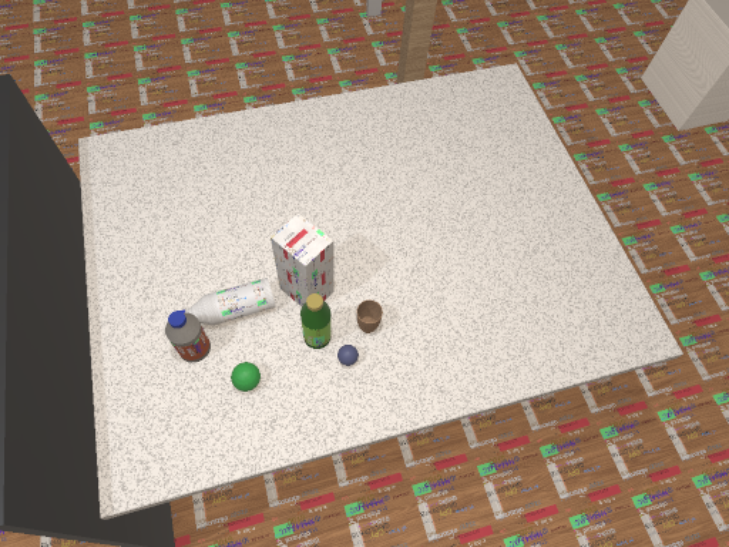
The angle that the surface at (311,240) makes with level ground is 0 degrees.
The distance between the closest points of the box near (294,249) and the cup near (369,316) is 8.0 cm.
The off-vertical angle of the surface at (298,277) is 0 degrees.
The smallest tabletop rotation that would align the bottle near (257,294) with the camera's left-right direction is 19 degrees.
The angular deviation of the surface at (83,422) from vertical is 0 degrees.
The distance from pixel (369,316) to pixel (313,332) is 15.9 cm.
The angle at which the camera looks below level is 62 degrees.
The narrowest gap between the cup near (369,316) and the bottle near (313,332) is 5.4 cm.
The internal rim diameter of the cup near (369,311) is 5.0 cm.
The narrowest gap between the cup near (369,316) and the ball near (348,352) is 4.1 cm.
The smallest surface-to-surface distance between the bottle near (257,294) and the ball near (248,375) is 9.9 cm.
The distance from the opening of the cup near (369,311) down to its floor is 6.6 cm.
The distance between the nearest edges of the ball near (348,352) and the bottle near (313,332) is 3.0 cm.
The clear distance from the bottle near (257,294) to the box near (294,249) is 2.1 cm.
